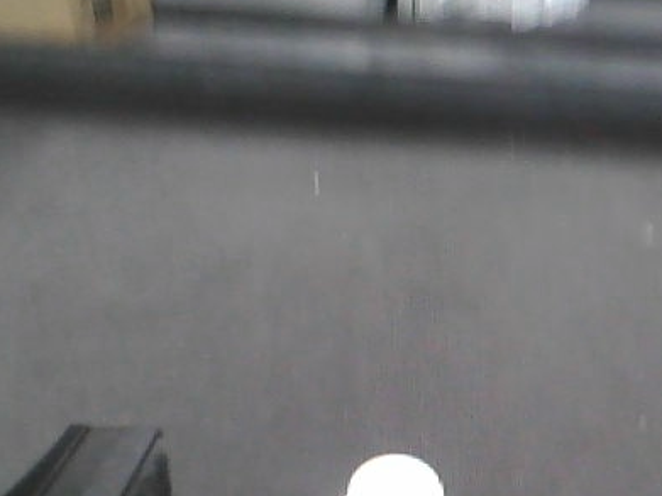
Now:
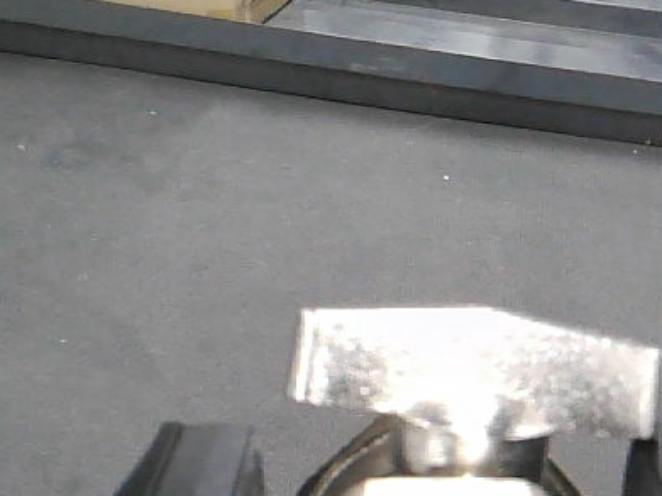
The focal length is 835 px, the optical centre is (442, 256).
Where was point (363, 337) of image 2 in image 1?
moved
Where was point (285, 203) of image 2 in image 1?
[137, 220]
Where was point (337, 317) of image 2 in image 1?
moved
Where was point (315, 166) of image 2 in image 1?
[171, 182]
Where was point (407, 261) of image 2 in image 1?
[276, 265]
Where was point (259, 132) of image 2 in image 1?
[108, 155]
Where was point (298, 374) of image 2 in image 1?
moved
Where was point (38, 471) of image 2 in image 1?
out of view
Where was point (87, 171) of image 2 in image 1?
out of view
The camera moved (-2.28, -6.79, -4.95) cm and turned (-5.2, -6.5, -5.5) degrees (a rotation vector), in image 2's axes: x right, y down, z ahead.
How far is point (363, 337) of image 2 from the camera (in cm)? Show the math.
Match in image 1: it moved, so can't triangulate
Depth ~ 10.6 cm
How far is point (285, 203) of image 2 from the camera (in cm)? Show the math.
Match in image 1: (137, 220)
Lens distortion: small
Without the rotation = (137, 220) rotated by (5.2, 6.5, 5.5) degrees = (246, 122)
Parallax in y = 122 - 203 = -81 px
Pixels from centre = 122 - 256 = -134 px
Depth = (focal length * move down - pixels from centre * move ahead) / parallax = (835 * (-6.79) - (-134) * (-4.95)) / (-81) = (-5669.65 - 663.3) / (-81) = -6332.95 / (-81) = 78.2 cm
